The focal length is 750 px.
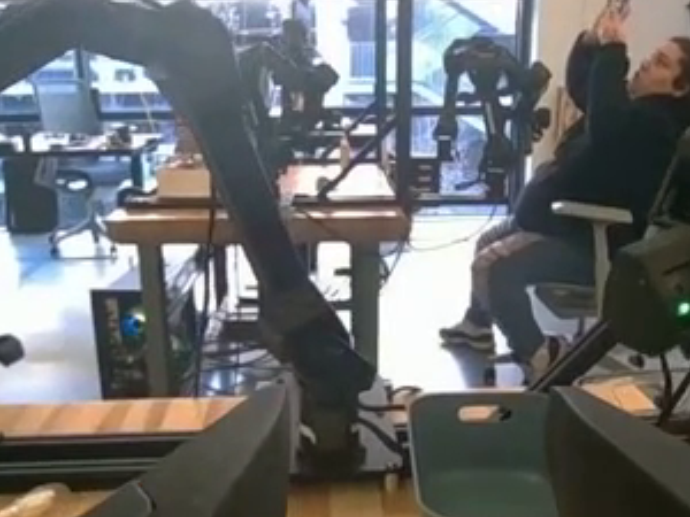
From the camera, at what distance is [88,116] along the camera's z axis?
4.257 metres

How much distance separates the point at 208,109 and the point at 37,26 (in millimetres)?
127

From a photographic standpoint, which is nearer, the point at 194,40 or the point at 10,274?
the point at 194,40

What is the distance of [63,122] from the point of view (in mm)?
4260

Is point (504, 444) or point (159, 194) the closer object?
point (504, 444)

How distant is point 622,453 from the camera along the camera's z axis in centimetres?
8.1

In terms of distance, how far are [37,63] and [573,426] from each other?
20.49 inches

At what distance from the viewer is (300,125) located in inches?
95.10

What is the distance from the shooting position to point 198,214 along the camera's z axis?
2.037 m

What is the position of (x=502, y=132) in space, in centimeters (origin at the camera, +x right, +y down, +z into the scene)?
(47.7, -38.0, 224.6)

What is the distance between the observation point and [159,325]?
2137 millimetres

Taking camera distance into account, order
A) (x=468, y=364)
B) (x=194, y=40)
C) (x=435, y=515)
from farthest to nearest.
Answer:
(x=468, y=364) > (x=194, y=40) > (x=435, y=515)

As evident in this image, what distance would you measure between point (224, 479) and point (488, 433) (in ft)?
2.019

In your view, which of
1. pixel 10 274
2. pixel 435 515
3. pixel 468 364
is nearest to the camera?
pixel 435 515

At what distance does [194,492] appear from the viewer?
7.0cm

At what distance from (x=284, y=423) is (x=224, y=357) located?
282.7 centimetres

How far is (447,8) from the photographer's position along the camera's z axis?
4.229m

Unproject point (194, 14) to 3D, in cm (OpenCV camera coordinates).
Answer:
(-10.9, -17.7, 54.7)

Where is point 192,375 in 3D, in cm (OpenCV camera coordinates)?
(-52.4, 40.5, 257.2)

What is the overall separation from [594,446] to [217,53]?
0.516 metres

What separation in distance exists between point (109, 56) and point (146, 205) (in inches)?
65.75

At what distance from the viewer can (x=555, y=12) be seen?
13.643ft

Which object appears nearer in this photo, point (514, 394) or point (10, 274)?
point (514, 394)
